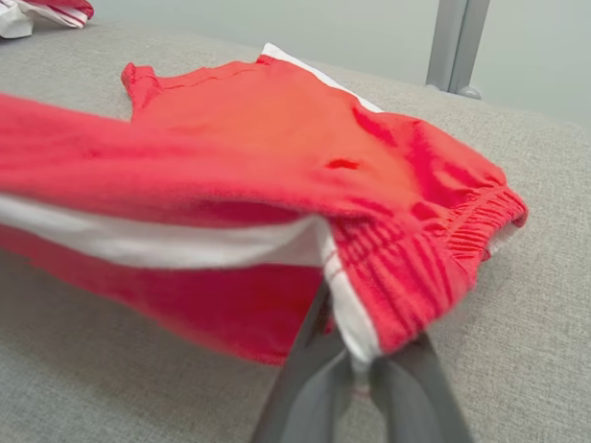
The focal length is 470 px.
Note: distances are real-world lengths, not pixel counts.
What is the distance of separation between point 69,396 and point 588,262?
0.249 metres

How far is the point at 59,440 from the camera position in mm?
178

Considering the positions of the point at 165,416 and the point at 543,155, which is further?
the point at 543,155

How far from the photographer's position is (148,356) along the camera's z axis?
0.198 m

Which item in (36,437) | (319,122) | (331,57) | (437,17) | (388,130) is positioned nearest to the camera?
(36,437)

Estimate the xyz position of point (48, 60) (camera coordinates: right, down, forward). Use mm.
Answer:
(-207, -135, 419)

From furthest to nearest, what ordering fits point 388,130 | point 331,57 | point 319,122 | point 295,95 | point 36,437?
1. point 331,57
2. point 295,95
3. point 319,122
4. point 388,130
5. point 36,437

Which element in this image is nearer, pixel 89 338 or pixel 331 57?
pixel 89 338

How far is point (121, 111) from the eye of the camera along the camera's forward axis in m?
0.345

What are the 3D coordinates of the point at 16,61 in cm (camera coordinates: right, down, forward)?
(-23.1, -13.3, 41.5)

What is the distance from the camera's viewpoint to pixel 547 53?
625 millimetres

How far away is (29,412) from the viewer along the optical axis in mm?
187

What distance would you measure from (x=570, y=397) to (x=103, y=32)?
50.6cm

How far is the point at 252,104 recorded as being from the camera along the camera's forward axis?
0.339 metres

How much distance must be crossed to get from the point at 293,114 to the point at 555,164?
0.604 feet

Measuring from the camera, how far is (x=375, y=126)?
30.0cm

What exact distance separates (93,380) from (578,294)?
220 millimetres

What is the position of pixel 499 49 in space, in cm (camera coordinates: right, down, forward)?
(29.2, -24.7, 65.3)

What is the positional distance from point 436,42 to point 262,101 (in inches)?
17.34

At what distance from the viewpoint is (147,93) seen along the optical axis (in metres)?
0.349

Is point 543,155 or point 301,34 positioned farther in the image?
point 301,34

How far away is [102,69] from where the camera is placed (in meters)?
0.405

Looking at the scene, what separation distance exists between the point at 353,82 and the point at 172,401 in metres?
0.312
